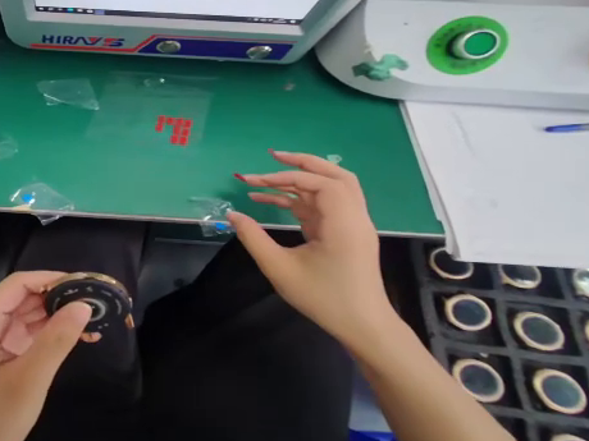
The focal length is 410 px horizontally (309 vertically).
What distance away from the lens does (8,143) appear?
0.29 metres

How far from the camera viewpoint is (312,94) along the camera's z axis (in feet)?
1.42

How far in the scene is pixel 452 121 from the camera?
1.549ft

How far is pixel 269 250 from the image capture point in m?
0.29

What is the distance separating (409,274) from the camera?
2.018 ft

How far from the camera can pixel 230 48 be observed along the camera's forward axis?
0.36m

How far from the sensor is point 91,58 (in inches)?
13.52

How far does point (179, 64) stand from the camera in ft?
1.25

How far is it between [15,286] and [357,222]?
198 millimetres

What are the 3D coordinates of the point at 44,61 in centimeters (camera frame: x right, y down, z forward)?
(-21.0, -19.6, 32.1)

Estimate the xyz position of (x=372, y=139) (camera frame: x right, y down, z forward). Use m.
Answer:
(0.067, -0.098, 0.451)

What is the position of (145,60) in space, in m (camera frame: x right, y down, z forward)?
(-0.119, -0.199, 0.365)

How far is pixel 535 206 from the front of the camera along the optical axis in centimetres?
47.1
